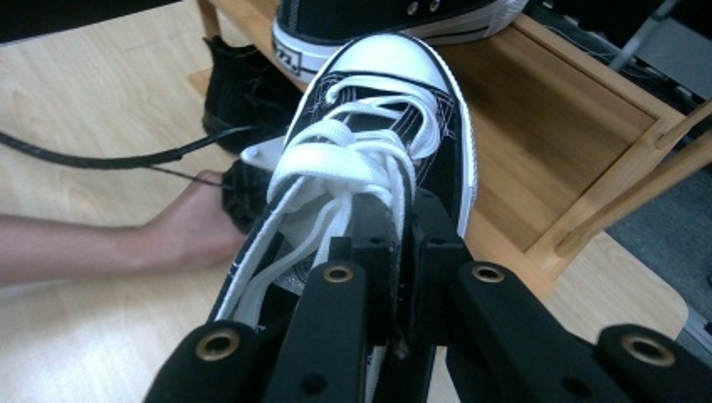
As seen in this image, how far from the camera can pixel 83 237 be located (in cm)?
29.1

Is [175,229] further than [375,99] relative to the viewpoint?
Yes

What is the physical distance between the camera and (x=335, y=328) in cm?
5.9

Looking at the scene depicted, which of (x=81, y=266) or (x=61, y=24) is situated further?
(x=61, y=24)

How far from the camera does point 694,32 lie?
124.3cm

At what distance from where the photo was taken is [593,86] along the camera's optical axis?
11.61 inches

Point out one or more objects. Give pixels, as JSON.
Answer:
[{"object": "sneaker", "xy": [378, 108]}]

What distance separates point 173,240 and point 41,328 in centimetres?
14.4

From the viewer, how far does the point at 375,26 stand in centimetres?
23.1

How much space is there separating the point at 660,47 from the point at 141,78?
168.4cm

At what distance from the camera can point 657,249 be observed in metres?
1.18

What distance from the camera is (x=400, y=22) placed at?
0.794ft

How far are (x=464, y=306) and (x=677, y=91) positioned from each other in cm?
209.2

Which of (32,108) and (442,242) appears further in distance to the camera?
(32,108)

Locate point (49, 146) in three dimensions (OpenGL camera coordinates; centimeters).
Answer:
(-35.4, 6.3, -41.9)

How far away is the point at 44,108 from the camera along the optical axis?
448 mm

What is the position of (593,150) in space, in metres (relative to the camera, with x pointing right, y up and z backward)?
(0.167, 0.035, -0.254)

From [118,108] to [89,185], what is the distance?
4.71 inches
